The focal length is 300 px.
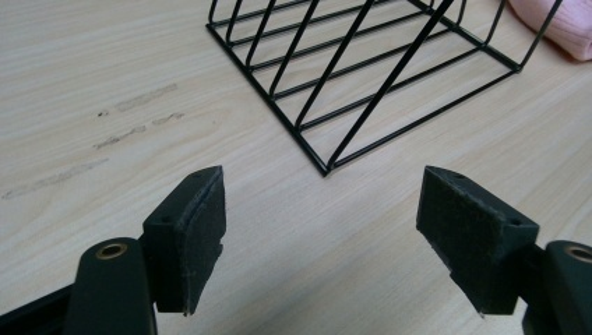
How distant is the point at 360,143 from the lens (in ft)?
0.62

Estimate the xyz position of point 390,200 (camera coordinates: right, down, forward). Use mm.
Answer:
(52, 18, 168)

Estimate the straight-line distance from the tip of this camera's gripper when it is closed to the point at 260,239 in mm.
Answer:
54

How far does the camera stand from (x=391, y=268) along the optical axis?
0.15m

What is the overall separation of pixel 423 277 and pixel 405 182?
53 millimetres

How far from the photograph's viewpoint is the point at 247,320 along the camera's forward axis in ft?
0.42

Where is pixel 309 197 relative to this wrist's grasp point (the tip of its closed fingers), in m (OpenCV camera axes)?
(-0.002, 0.009, 0.052)

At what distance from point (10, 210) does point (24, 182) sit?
0.64 inches

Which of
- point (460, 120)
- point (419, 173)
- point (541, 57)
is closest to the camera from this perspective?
point (419, 173)

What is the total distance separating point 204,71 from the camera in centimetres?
21.4

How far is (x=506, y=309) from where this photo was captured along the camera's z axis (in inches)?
2.85

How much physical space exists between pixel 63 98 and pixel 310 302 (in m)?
0.20

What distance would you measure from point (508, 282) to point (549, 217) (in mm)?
134

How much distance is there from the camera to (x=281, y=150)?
0.18 m

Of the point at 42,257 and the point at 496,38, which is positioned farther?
the point at 496,38

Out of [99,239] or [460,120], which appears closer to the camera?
[99,239]

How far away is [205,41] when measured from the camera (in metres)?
0.23

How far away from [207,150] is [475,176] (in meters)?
0.16

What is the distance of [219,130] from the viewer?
0.609 feet

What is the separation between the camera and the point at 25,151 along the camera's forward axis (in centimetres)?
16.9

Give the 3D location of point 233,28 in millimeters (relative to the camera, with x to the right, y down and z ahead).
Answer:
(-51, -113, 246)

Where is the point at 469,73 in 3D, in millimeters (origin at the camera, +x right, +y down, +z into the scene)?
(136, -74, 236)

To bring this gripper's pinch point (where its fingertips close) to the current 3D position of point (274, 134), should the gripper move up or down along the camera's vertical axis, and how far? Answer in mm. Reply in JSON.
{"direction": "up", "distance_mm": 28}

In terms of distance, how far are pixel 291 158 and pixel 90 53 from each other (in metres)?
0.17

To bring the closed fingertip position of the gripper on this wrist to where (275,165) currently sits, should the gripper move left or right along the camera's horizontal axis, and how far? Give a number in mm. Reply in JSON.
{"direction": "left", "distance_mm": 21}

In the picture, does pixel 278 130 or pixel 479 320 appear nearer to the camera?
pixel 479 320

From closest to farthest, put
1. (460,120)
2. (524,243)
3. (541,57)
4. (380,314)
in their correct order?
1. (524,243)
2. (380,314)
3. (460,120)
4. (541,57)
